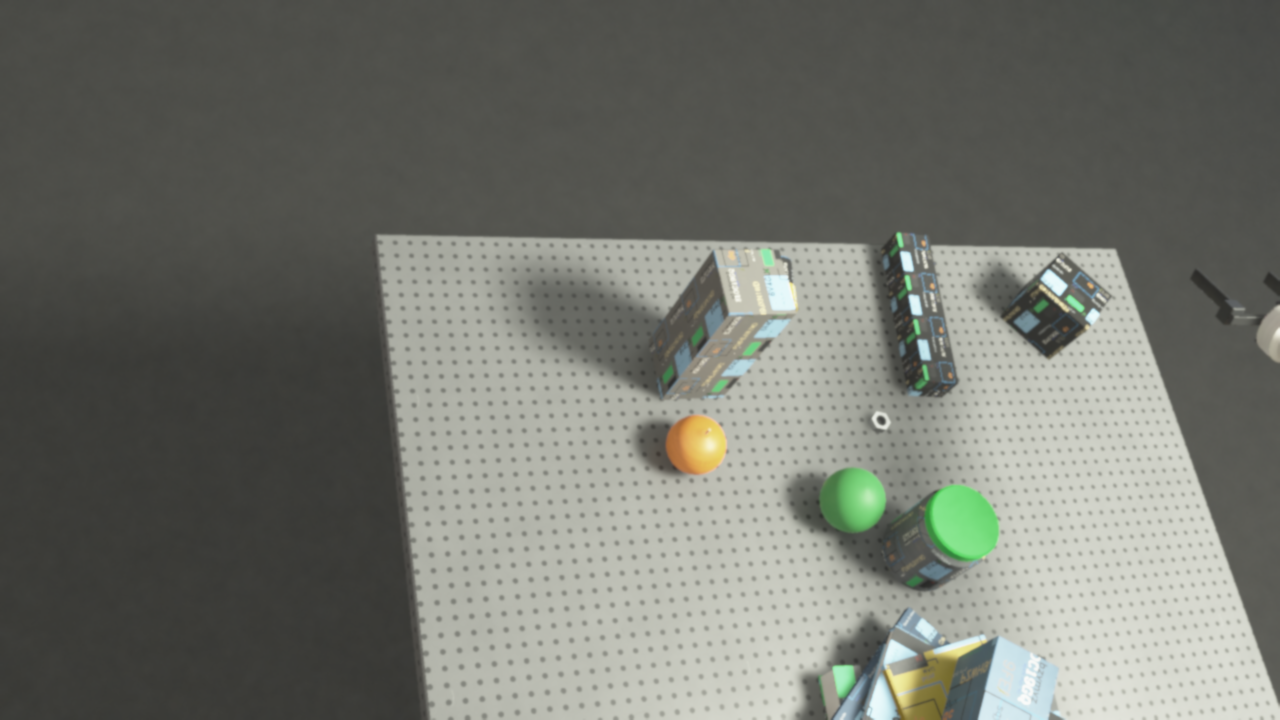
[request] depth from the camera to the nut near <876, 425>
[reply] Approx. 1.53 m.
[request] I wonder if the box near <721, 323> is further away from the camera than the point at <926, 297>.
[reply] No.
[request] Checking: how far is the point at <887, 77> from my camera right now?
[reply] Approx. 3.10 m.
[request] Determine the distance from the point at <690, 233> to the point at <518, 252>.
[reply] Approx. 1.27 m.
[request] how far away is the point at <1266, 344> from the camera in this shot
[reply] Approx. 1.29 m.
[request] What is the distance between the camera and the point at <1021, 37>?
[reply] Approx. 3.31 m.
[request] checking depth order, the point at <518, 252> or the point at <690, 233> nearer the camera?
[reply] The point at <518, 252>.
